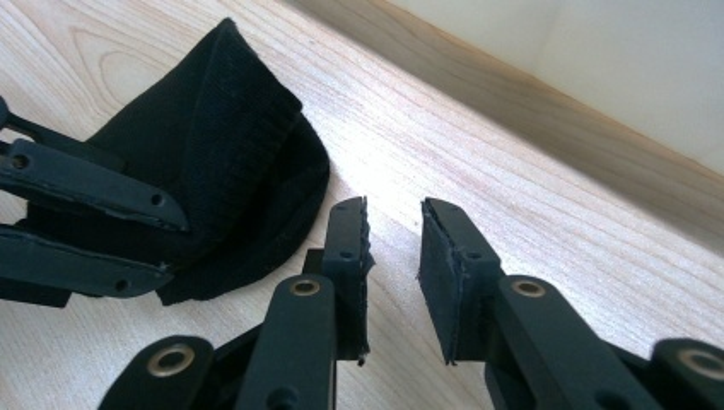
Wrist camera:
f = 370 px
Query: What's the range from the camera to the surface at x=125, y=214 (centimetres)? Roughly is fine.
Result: Somewhere near 9 cm.
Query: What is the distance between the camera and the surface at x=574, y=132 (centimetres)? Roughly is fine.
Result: Around 13 cm.
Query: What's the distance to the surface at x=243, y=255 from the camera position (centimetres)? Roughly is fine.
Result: About 13 cm.
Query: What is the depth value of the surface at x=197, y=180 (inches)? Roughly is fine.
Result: Roughly 4 in from the viewpoint.
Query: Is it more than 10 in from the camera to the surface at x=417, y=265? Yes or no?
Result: no
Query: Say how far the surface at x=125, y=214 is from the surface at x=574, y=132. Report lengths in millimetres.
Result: Around 145 mm, point to point.
